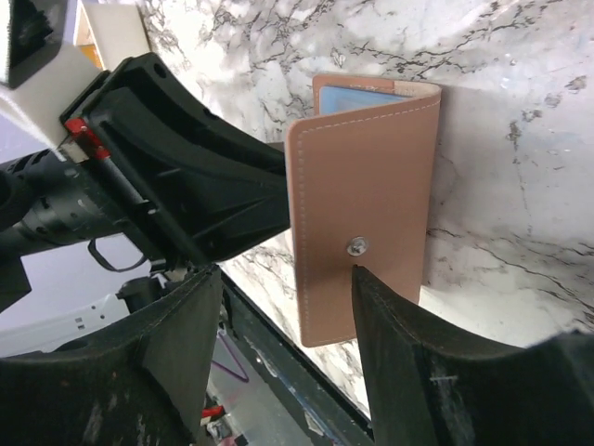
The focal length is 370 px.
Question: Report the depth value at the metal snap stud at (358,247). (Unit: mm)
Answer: 143

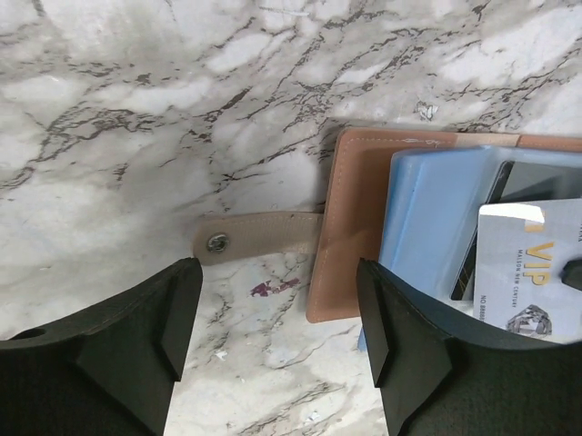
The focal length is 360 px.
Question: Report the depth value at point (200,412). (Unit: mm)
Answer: 212

